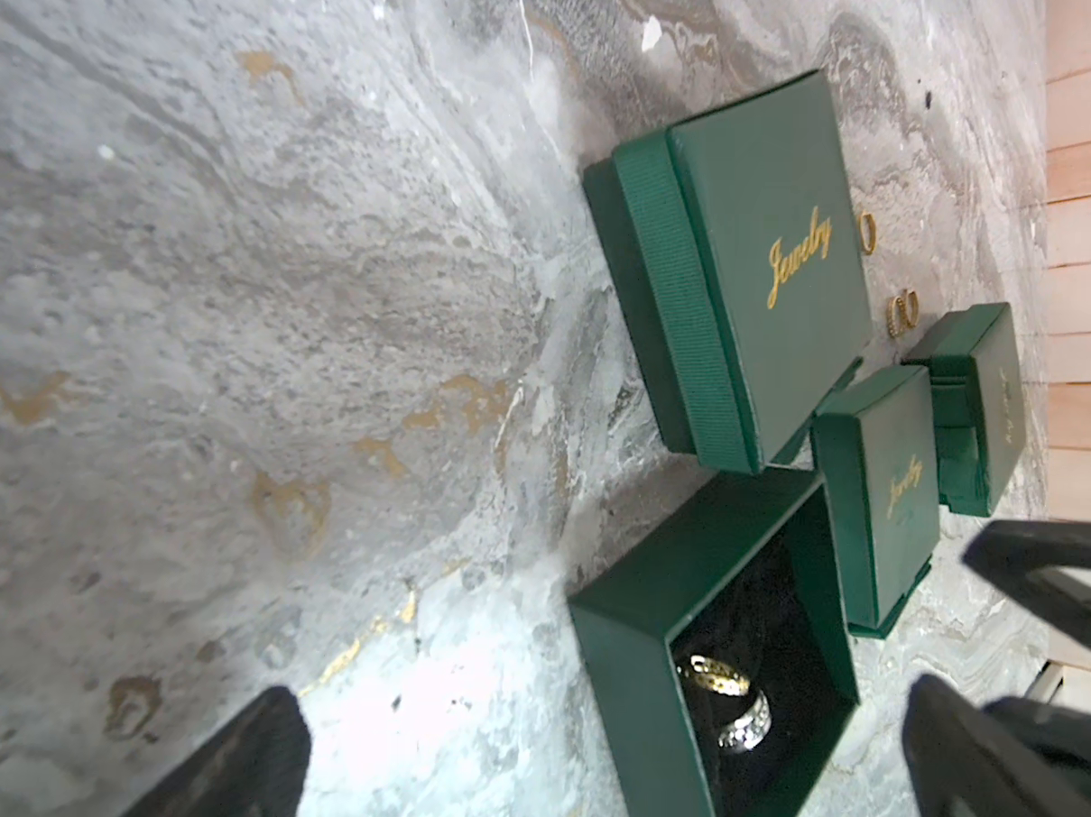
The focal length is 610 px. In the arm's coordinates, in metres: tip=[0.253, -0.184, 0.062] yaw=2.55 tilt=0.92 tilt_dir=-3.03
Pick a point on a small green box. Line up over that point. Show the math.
Small green box: pixel (874, 451)
Going straight down, the gripper lands at: (444, 632)
Offset right in the picture ≈ 0.177 m
Offset up in the picture ≈ 0.029 m
Picture right, in the arm's axes = (cos(yaw), sin(yaw)) = (cos(2.55), sin(2.55)) = (-0.830, 0.558)
Picture up, in the arm's axes = (-sin(yaw), cos(yaw)) = (-0.558, -0.830)
Move = offset right * picture right + offset up * picture up = 0.177 * (-0.830, 0.558) + 0.029 * (-0.558, -0.830) = (-0.163, 0.075) m
Goal = tip + move = (0.253, -0.184) + (-0.163, 0.075) = (0.090, -0.109) m
Distance to move = sqrt((-0.163)^2 + 0.075^2) = 0.179 m
Already lined up (within 0.02 m)? 0.179 >= 0.02, so no
